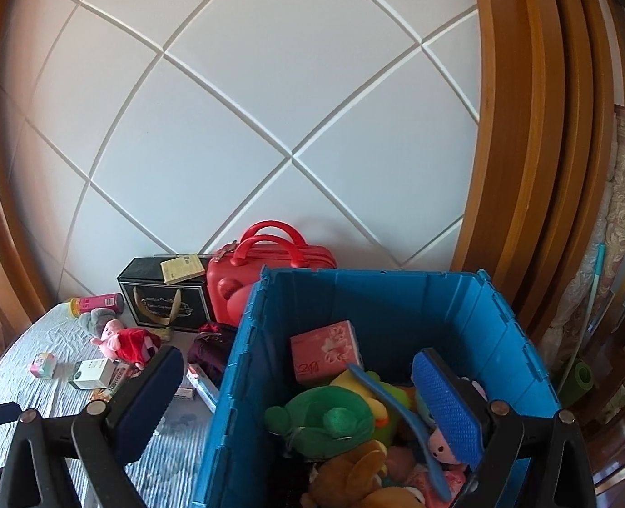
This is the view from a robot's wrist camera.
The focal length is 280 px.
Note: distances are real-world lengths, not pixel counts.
For the log: distance between point <172, 448> and point <133, 73>? Say it as you would aloud.
eighty-seven centimetres
For the log: distance between point <177, 482> and point <224, 337>? Say it as you would aloud.
thirty-six centimetres
For the log: distance between point <362, 433> and point <448, 425>? Say it as you would aloud.
twenty-five centimetres
